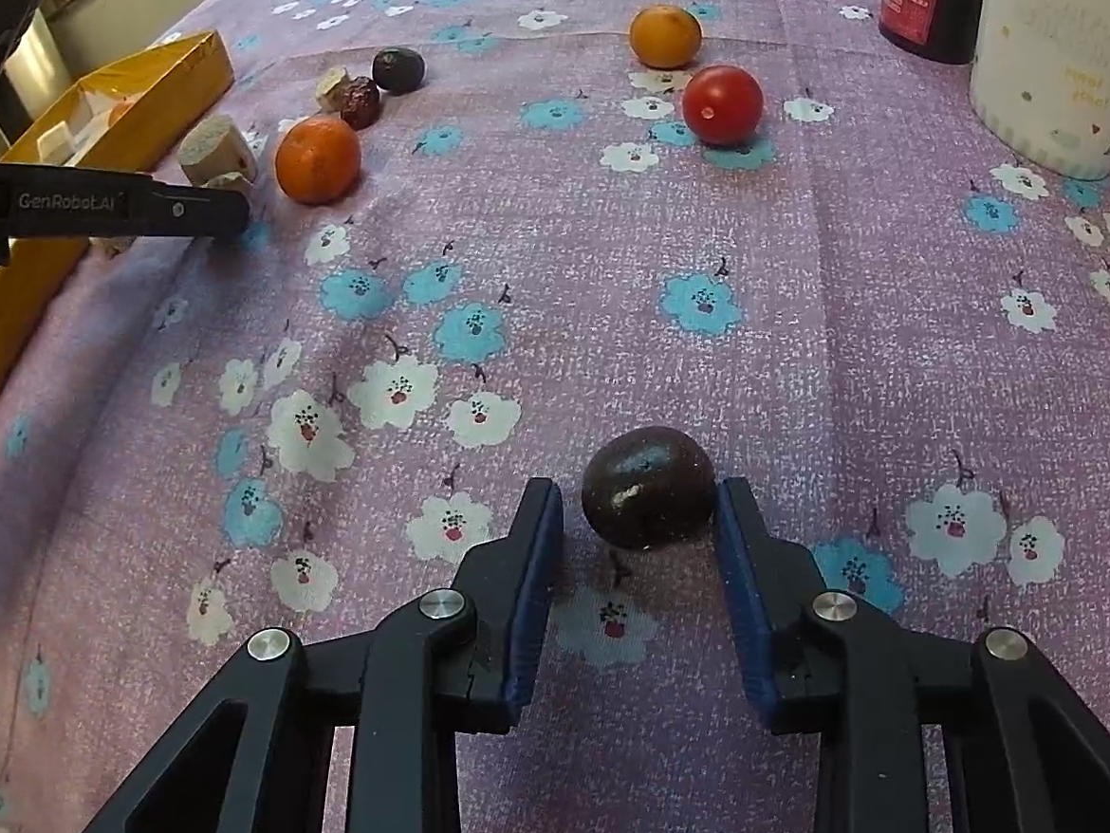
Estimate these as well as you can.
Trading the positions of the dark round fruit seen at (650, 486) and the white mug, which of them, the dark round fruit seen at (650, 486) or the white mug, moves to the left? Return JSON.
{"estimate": "the white mug"}
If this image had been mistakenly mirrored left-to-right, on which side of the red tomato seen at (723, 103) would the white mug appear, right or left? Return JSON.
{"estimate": "left"}
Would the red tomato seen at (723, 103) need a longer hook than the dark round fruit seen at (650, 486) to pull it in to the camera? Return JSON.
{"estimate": "yes"}
